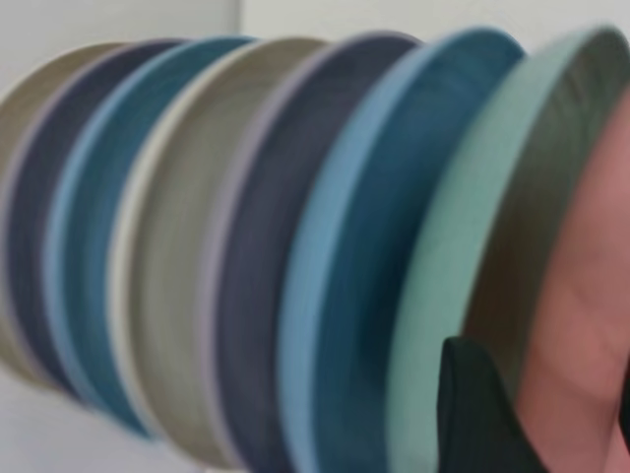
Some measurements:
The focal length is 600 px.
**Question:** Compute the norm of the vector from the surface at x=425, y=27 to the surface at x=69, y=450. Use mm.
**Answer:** 349 mm.

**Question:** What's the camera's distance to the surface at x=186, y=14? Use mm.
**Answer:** 437 mm.

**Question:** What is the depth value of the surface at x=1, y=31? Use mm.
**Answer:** 353 mm.

